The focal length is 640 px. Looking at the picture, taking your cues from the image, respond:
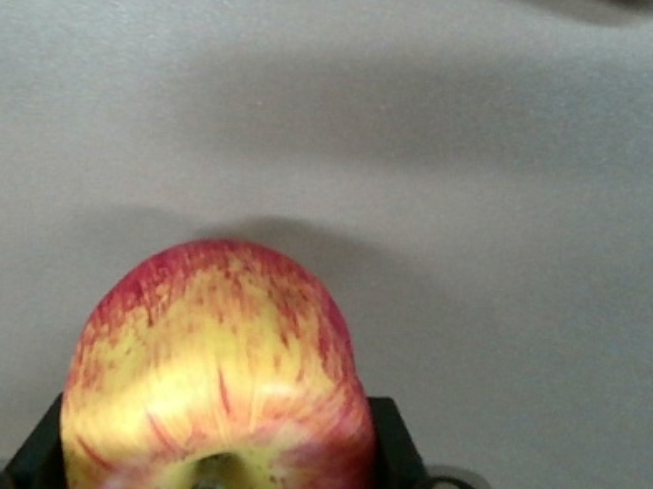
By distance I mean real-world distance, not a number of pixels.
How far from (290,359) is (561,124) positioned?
0.374 ft

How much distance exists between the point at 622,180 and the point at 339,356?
0.112 meters

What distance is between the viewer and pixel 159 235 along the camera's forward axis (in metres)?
0.191

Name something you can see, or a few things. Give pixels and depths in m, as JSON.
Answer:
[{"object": "apple", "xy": [217, 435], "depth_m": 0.117}]

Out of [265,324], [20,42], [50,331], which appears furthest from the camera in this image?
[50,331]

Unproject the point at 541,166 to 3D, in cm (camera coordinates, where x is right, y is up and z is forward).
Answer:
(6.2, 2.3, 19.1)

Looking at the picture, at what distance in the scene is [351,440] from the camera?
0.128 m

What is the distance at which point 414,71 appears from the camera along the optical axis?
18.1 cm

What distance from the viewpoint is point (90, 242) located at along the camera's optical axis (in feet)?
0.626

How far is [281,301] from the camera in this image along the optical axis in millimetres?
130

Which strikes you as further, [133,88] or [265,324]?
[133,88]

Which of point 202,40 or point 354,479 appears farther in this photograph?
point 202,40

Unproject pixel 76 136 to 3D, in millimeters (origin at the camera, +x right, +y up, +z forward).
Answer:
(-74, 32, 181)

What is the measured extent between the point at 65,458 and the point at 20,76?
11.0 centimetres

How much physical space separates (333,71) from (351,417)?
9.8 centimetres

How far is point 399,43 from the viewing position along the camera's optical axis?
0.586 ft

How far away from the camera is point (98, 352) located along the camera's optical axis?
0.126 metres

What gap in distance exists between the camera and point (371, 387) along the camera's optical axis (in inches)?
8.23
